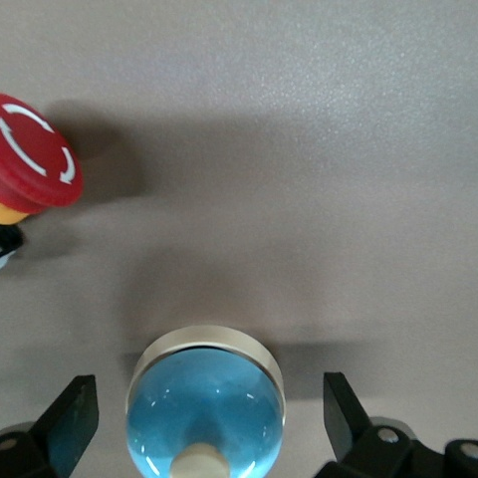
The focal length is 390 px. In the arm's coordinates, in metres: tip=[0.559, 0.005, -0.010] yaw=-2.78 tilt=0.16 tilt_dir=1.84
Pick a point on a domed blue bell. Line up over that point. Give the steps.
Domed blue bell: pixel (205, 403)
Where the gripper would land: (209, 380)
Gap right in the picture ≈ 0.001 m
Gap up in the picture ≈ 0.015 m (measured parallel to the ground, though from here the point appears below the landing spot)
Picture right, in the arm's axes = (cos(yaw), sin(yaw)) = (cos(-2.78), sin(-2.78)) = (-0.935, -0.354)
Picture up, in the arm's axes = (-sin(yaw), cos(yaw)) = (0.354, -0.935)
Move = gap right × picture right + gap up × picture up = 0.001 × (-0.935, -0.354) + 0.015 × (0.354, -0.935) = (0.004, -0.014) m
New position = tip + move = (0.559, 0.005) + (0.004, -0.014) = (0.563, -0.009) m
Distance to move = √(0.004² + (-0.014)²) = 0.015 m
Lined up before moving (within 0.02 m)? 0.015 < 0.02, so yes
